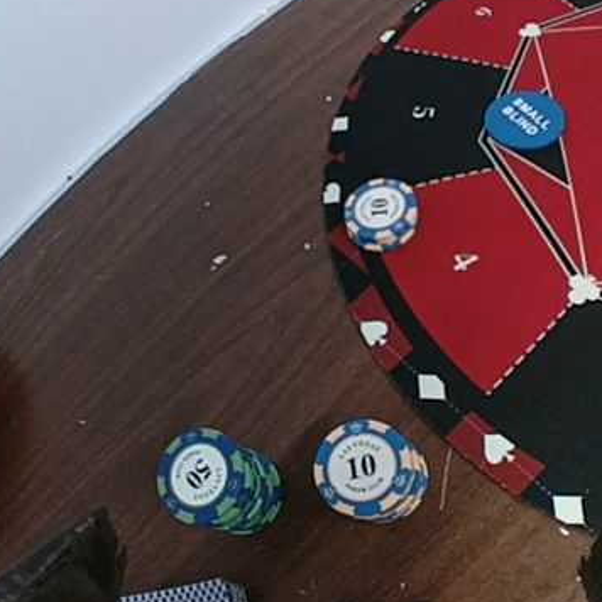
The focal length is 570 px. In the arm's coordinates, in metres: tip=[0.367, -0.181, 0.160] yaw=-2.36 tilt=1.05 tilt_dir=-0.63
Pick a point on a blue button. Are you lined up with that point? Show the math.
Blue button: pixel (525, 119)
Going straight down, the gripper lands at: (447, 585)
Offset right in the image ≈ 0.070 m
Offset up in the image ≈ 0.245 m
Image right, in the arm's axes = (cos(yaw), sin(yaw)) = (cos(-2.36), sin(-2.36)) = (-0.710, -0.704)
Image up, in the arm's axes = (-sin(yaw), cos(yaw)) = (0.704, -0.710)
Move = offset right × image right + offset up × image up = 0.070 × (-0.710, -0.704) + 0.245 × (0.704, -0.710) = (0.123, -0.223) m
Target = tip + move = (0.367, -0.181) + (0.123, -0.223) = (0.490, -0.404) m
Distance to move = √(0.123² + (-0.223)²) = 0.255 m
Lined up (within 0.02 m)? 0.255 ≥ 0.02, so no
